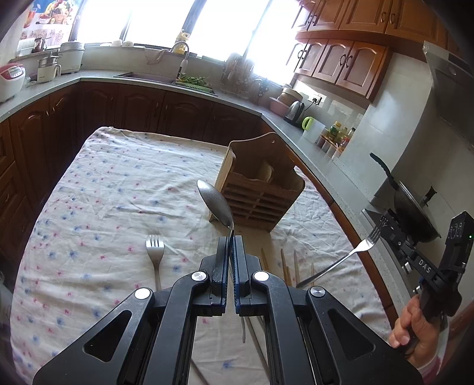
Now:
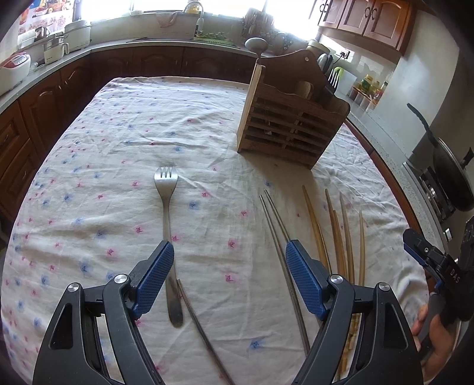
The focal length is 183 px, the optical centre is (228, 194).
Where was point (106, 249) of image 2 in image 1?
[113, 300]
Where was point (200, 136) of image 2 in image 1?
[179, 206]
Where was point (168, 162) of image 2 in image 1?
[154, 231]
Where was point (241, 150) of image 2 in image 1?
[212, 219]
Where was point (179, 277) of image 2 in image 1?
hidden
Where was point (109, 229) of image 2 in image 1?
[114, 285]
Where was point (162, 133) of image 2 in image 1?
[147, 201]
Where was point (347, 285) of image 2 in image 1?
on the gripper
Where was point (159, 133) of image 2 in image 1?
[145, 200]
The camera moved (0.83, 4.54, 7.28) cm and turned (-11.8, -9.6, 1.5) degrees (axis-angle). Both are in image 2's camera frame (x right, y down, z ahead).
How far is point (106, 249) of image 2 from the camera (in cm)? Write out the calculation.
Same point in image 1: (113, 300)
Lens distortion: too large to triangulate
Depth ≈ 14.6 cm
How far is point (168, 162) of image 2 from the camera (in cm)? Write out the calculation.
Same point in image 1: (154, 231)
Lens distortion: too large to triangulate
Depth ≈ 23.5 cm
